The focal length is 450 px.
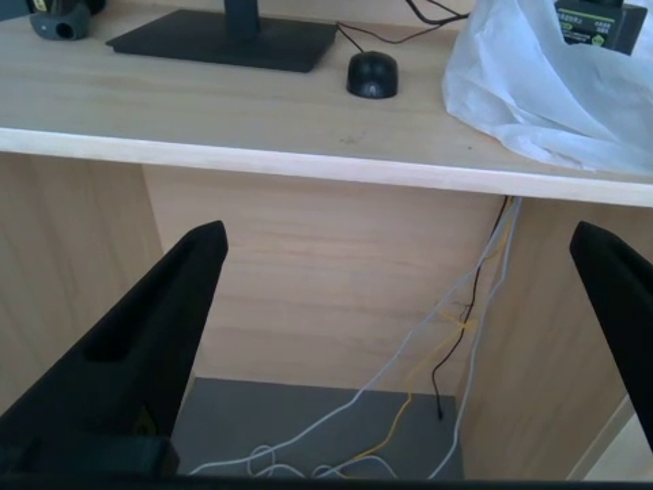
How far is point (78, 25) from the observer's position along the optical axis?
52.0 cm

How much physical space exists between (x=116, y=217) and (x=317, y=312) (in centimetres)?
46.2

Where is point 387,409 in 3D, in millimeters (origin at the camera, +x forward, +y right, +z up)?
(1110, 156, -418)

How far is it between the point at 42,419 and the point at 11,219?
614 mm

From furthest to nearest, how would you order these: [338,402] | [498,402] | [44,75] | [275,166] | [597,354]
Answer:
[338,402]
[498,402]
[597,354]
[44,75]
[275,166]

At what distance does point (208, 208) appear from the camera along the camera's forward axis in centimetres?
87.9

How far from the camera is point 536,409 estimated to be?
2.152 ft

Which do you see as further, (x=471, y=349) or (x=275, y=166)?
(x=471, y=349)

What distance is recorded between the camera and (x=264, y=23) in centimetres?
57.6

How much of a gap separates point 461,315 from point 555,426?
0.369 metres

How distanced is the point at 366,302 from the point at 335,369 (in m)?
0.256

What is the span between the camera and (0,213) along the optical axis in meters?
0.562

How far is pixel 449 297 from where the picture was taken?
92.9 cm

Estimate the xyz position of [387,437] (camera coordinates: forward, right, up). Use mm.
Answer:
(1063, 149, -471)

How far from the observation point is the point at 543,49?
0.302 metres

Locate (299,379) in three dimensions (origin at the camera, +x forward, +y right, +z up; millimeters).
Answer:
(1190, -68, -359)

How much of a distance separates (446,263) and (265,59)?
0.576m

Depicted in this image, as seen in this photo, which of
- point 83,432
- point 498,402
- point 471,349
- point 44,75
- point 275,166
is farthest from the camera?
point 471,349

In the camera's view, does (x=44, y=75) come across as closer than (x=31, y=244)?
Yes

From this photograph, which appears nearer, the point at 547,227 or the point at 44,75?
the point at 44,75

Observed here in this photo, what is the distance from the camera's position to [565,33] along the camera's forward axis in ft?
1.069

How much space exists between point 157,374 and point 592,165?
31.9 cm

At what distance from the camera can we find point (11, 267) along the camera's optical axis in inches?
23.40
